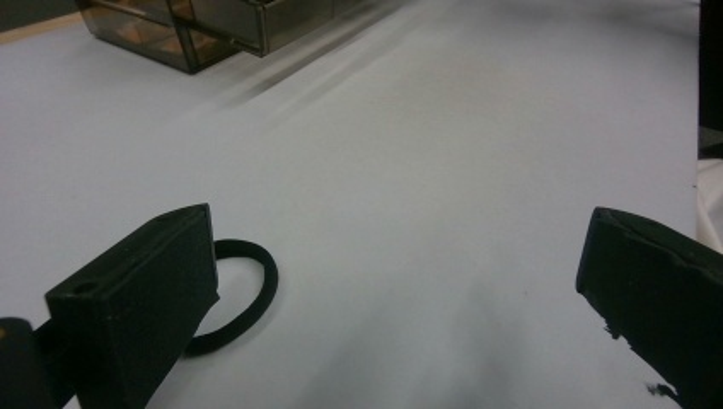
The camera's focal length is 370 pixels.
Need to know the nearer one: the surface at column 512, row 164 or the surface at column 609, row 282.
Options: the surface at column 609, row 282 | the surface at column 512, row 164
the surface at column 609, row 282
Need to know the nearer one: the surface at column 190, row 50 or the surface at column 464, row 191.
Options: the surface at column 464, row 191 | the surface at column 190, row 50
the surface at column 464, row 191
Need to know the nearer one: the surface at column 360, row 299 or the surface at column 96, row 379.
Options: the surface at column 360, row 299 | the surface at column 96, row 379
the surface at column 96, row 379
For this image, determine the depth of the surface at column 676, row 152.
Options: 22.1 centimeters | 37.6 centimeters
22.1 centimeters
Estimate the real-world distance between the surface at column 360, row 299 and the surface at column 676, row 152.
Options: 21.5 centimeters | 32.9 centimeters
21.5 centimeters
